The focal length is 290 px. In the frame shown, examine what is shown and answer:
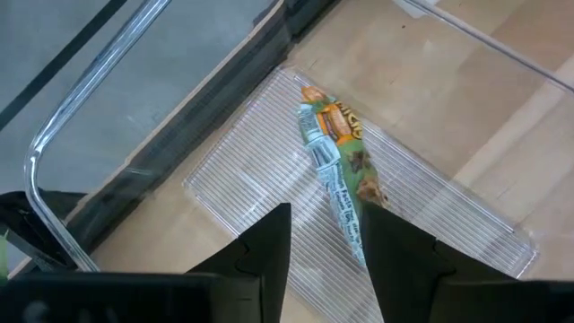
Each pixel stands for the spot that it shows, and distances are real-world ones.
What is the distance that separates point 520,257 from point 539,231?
20 mm

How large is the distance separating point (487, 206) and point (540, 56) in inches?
4.23

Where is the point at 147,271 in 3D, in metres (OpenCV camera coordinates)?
(-0.101, 0.076, 0.205)

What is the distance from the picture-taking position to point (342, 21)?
21.3 cm

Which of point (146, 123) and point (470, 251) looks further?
point (146, 123)

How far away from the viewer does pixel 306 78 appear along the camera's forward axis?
0.210m

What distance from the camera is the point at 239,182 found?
0.205 metres

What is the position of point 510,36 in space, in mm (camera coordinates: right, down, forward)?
(150, -87, 195)

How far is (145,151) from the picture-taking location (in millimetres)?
207

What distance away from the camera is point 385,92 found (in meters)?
0.201

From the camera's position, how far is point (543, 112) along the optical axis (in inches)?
7.27

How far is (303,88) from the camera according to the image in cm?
20.4

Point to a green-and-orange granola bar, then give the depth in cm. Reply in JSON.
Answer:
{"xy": [336, 170], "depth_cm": 17.7}

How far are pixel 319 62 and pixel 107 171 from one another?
0.567ft

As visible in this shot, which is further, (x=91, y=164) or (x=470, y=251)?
(x=91, y=164)

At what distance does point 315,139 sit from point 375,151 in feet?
0.140

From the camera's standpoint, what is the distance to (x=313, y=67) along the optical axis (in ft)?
0.690
